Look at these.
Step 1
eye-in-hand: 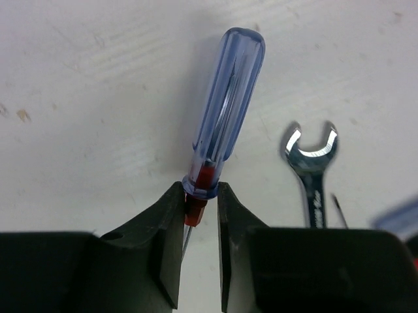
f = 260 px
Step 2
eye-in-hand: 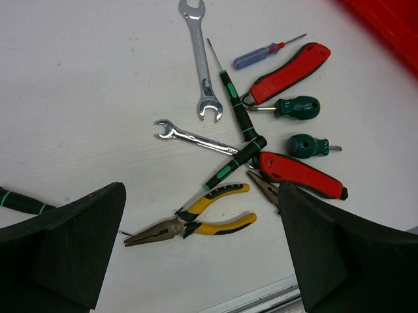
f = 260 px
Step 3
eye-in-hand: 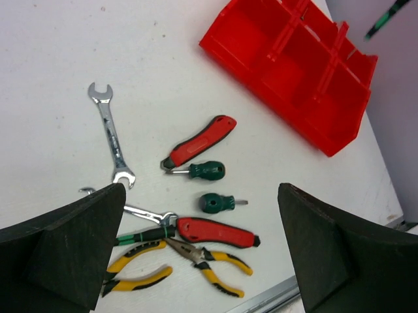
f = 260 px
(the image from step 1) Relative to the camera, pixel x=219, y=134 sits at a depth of 119 mm.
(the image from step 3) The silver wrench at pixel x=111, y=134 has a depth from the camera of 382 mm.
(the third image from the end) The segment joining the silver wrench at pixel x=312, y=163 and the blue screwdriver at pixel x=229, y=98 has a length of 88 mm.
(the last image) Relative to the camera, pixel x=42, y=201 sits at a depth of 326 mm.
